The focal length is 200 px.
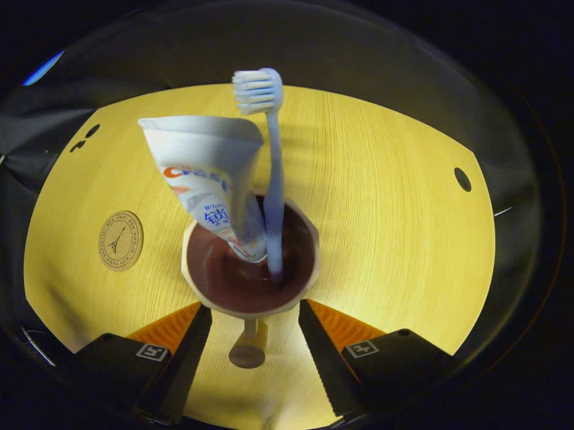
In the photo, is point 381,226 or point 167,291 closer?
point 167,291

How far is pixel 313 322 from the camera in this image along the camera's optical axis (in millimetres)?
109

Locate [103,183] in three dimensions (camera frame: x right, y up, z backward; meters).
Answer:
(-0.298, 0.066, -0.203)

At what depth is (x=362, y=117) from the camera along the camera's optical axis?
26.8 cm

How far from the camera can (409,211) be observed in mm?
219

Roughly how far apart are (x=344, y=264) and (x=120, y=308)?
11.45 inches

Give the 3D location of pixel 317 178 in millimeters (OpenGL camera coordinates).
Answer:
(37, 49, -224)

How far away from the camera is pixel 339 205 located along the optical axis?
0.705 ft

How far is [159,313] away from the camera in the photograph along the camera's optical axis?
0.520ft

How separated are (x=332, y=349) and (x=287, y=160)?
0.221 metres

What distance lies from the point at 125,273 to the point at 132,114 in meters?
0.374

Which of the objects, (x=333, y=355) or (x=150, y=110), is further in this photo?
(x=150, y=110)

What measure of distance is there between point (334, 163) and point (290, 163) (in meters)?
0.056

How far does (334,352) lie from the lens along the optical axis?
0.235ft

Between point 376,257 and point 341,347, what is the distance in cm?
14.7

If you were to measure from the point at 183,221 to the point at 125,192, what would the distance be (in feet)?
0.395

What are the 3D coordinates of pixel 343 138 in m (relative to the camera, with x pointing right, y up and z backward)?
(0.085, 0.122, -0.248)

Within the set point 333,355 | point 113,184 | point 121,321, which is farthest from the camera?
point 113,184

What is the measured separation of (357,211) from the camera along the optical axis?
214 millimetres

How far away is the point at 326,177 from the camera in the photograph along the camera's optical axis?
8.87 inches

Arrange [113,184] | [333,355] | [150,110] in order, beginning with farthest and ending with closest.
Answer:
[150,110] > [113,184] > [333,355]

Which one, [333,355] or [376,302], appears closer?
[333,355]

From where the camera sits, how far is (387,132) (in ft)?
0.859
